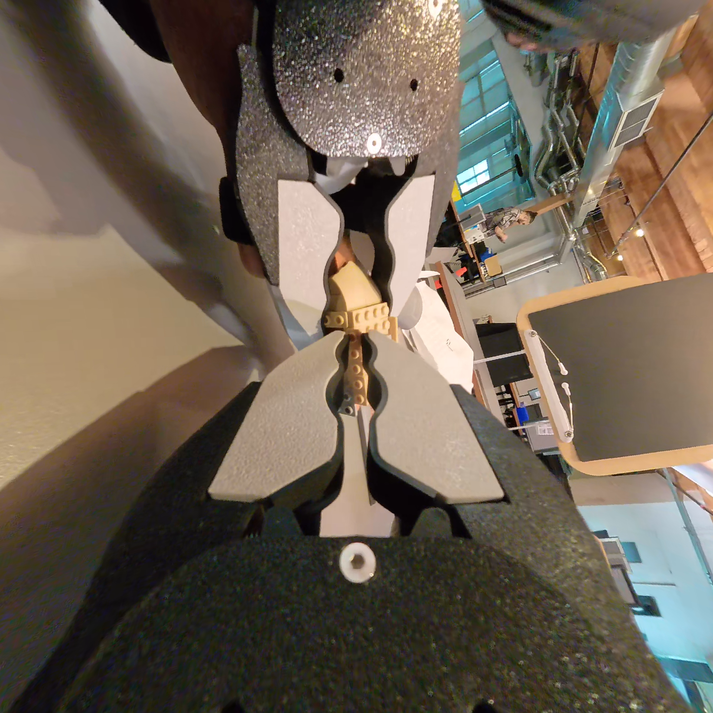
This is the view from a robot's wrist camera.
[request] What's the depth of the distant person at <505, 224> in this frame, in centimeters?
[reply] That's 470.4 cm.
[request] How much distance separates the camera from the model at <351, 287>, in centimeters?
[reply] It's roughly 14.7 cm from the lens.
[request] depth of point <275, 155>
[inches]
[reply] The camera is 4.0 in from point <275, 155>.
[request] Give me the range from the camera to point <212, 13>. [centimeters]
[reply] About 9.9 cm.
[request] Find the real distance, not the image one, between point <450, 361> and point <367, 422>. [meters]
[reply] It comes to 0.237 m.
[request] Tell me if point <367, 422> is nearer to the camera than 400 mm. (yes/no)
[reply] yes
